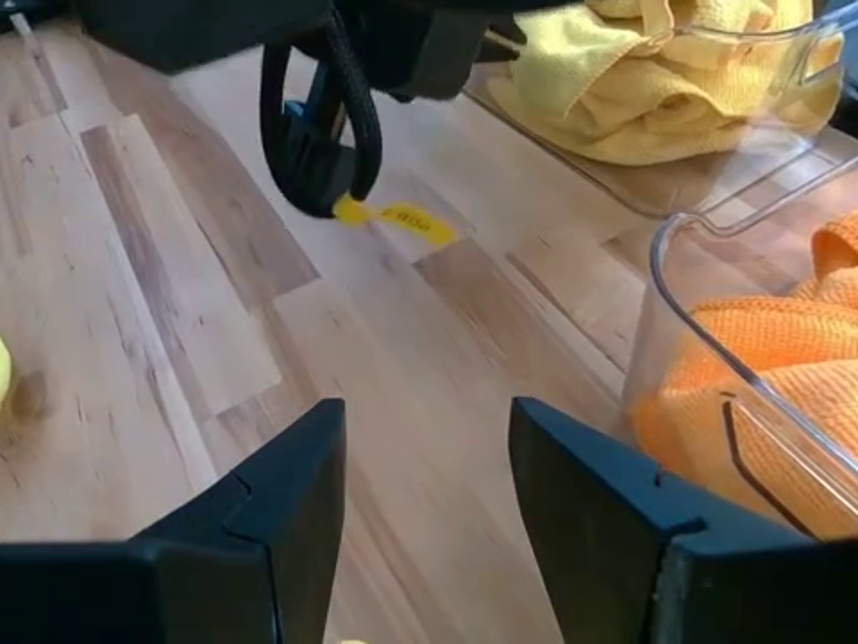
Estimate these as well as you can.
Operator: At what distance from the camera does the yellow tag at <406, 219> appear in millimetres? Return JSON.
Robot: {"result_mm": 335}
